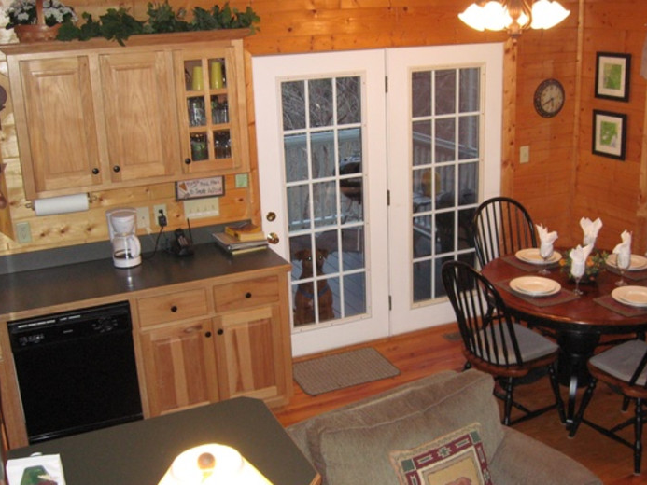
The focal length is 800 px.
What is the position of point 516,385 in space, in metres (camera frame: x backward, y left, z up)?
(-4.16, -1.02, -0.75)

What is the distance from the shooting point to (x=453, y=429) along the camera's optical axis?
275 cm

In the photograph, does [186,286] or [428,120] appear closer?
[186,286]

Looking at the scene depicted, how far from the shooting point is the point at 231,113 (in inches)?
164

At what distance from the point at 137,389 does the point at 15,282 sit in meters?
0.83

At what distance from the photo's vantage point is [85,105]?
154 inches

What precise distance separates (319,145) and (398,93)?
0.60 metres

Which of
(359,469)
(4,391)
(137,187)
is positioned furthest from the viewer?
(137,187)

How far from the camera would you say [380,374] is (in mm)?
4821

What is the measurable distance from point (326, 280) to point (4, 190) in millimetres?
1989

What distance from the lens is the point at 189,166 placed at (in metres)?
4.16

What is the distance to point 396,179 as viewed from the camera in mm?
5065

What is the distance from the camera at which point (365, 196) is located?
5030 millimetres

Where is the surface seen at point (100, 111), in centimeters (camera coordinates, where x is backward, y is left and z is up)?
(-393, 109, 64)

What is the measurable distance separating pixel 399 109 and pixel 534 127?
3.49 feet

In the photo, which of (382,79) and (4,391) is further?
(382,79)

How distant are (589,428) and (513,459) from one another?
1.52 metres

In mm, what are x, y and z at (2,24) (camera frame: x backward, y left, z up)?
(-3936, 1574, 1069)

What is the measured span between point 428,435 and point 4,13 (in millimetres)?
2877

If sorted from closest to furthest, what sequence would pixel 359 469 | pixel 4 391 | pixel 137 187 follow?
pixel 359 469 < pixel 4 391 < pixel 137 187

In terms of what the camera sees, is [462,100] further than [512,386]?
Yes

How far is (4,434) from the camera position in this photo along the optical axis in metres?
2.52

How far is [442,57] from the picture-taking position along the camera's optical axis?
498 centimetres
